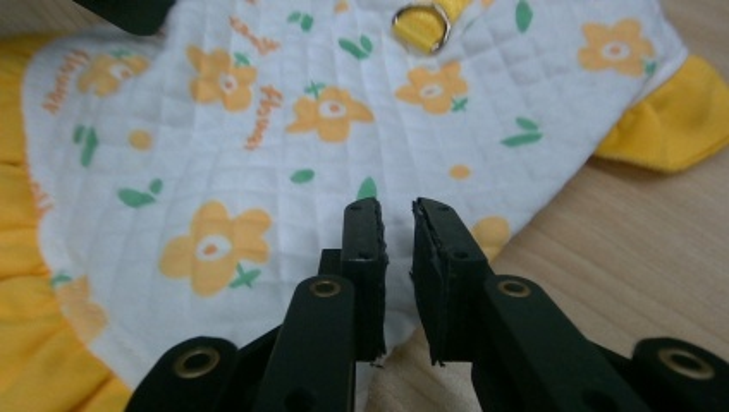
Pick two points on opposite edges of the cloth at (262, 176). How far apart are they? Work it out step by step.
Real size ≈ 17.6 cm
Opposite edges: (43, 212), (614, 120)
Size in the image = √((614 − 43)² + (212 − 120)²) = 578 px
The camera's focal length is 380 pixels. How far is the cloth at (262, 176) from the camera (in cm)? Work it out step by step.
Depth = focal length × real size / size in the image = 380 × 17.6 / 578 = 11.6 cm
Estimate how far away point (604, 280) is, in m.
0.12
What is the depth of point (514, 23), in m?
0.13
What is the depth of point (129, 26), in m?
0.14
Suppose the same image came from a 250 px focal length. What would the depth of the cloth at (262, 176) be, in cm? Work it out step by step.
Depth = focal length × real size / size in the image = 250 × 17.6 / 578 = 7.6 cm
